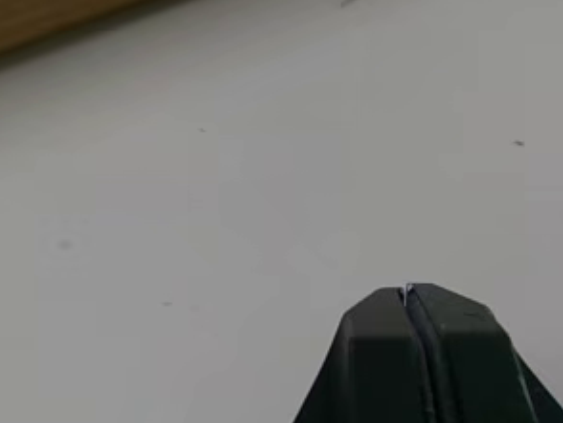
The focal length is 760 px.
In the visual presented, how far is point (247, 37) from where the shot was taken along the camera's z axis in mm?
146

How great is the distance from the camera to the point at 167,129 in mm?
136

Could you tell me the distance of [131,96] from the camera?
141 mm

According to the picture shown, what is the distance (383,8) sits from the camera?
14.6 cm

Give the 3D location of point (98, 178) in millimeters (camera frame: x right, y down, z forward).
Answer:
(-31, -5, 132)

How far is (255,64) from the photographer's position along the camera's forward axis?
0.467ft

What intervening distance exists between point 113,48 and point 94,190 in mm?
32

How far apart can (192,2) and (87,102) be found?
3.0cm

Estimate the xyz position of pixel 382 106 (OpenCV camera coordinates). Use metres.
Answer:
(0.018, -0.018, 0.134)

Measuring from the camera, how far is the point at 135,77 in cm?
14.4

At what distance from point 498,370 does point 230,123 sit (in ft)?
0.255

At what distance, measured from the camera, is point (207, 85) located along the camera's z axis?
14.1cm

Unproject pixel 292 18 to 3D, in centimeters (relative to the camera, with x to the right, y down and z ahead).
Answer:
(0.2, -3.7, 14.7)

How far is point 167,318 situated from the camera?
0.115 meters

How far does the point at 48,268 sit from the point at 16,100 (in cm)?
3.8

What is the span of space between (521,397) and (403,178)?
2.43 inches

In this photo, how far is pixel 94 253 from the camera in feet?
0.407
